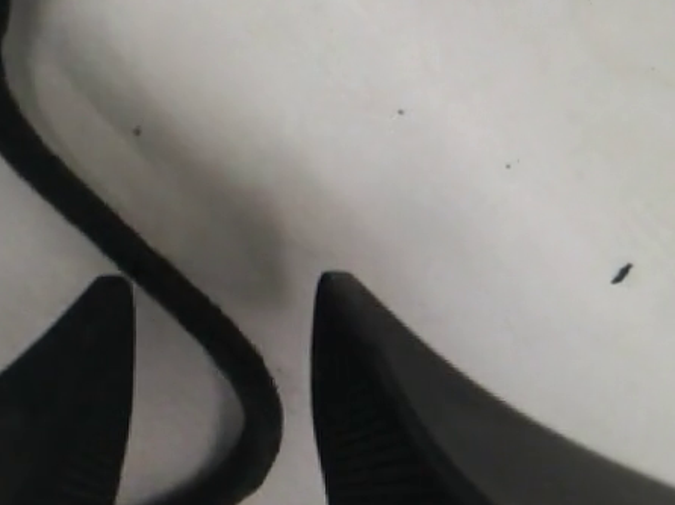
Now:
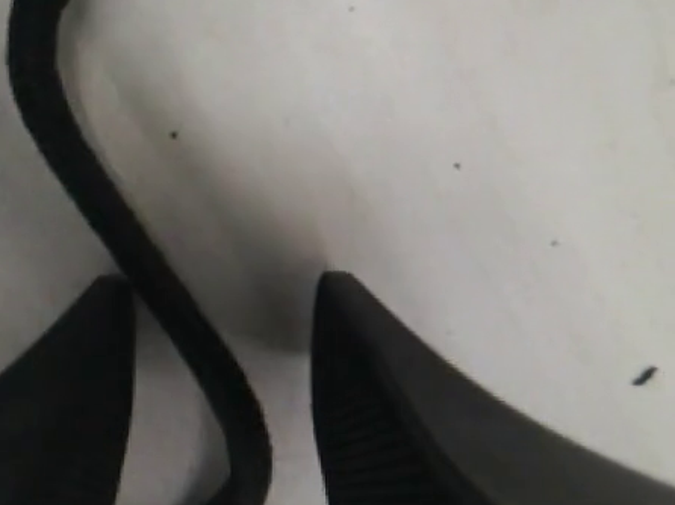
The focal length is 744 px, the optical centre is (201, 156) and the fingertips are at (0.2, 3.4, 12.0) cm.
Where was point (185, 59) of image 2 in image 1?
[133, 58]
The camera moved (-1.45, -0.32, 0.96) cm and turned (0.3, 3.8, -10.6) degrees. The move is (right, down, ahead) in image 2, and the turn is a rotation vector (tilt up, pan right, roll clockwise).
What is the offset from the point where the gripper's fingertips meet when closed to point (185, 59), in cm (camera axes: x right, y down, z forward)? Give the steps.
Same point in image 1: (133, 58)
Lens distortion: small
Without the rotation = (133, 58) rotated by (-0.3, -3.8, 10.6) degrees = (102, 46)
Shift in x = 102 - 185 = -83 px
Pixels from centre = 102 - 201 = -99 px
Depth = (focal length * move right - pixels from centre * move ahead) / shift = (744 * (-1.45) - (-99) * 0.96) / (-83) = (-1078.8 - (-95.04)) / (-83) = -983.76 / (-83) = 11.9 cm
Right of the camera = (x - centre x) * depth / focal length = (185 - 201) * 11.9 / 744 = -0.3 cm
Down from the camera = (y - centre y) * depth / focal length = (59 - 156) * 11.9 / 744 = -1.6 cm
From the fingertips = (right, down, depth) - fingertips = (-0.3, -1.6, 11.9) - (0.2, 3.4, 12.0) = (-0.5, -5.0, -0.1) cm
Would the fingertips close on that exact spot? no
